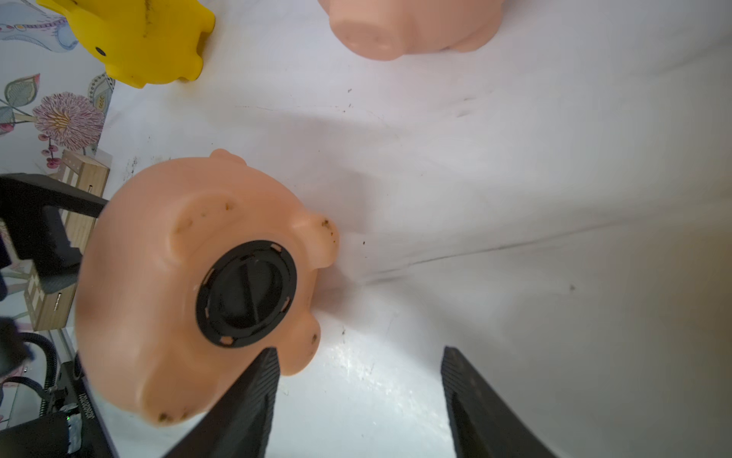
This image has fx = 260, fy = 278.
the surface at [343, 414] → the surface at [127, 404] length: 10 cm.
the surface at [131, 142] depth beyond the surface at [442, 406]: 23 cm.
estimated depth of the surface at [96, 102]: 47 cm.
